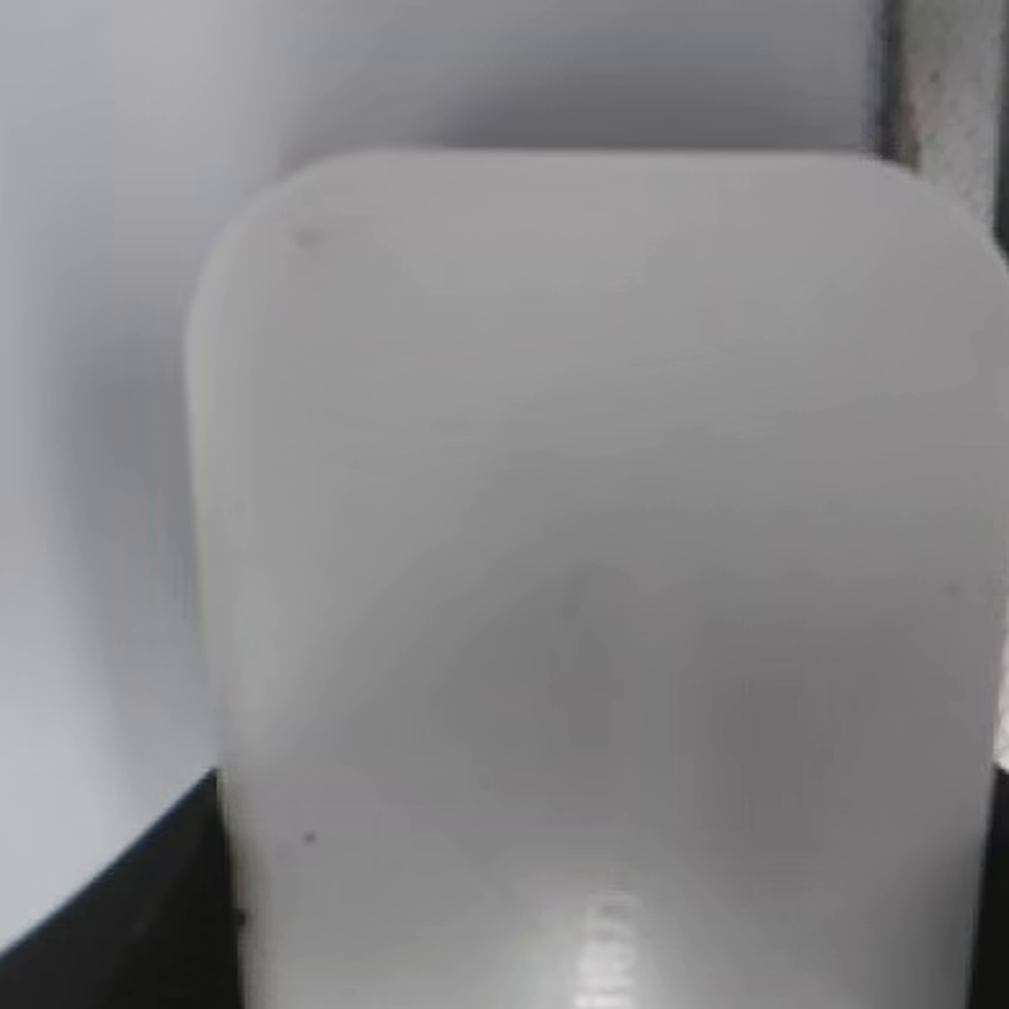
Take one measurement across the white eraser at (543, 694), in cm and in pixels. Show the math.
Actual size ≈ 5.9 cm
Edge pixels: (218, 694), (994, 694)
Apparent size = 994 - 218 = 776 px
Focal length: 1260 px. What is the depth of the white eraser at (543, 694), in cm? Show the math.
Distance = focal length * actual size / apparent size = 1260 * 5.9 / 776 = 9.6 cm
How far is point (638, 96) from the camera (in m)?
0.12
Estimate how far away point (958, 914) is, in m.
0.10
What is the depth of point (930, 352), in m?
0.09
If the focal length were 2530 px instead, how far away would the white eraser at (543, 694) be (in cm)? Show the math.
Distance = focal length * actual size / apparent size = 2530 * 5.9 / 776 = 19.2 cm
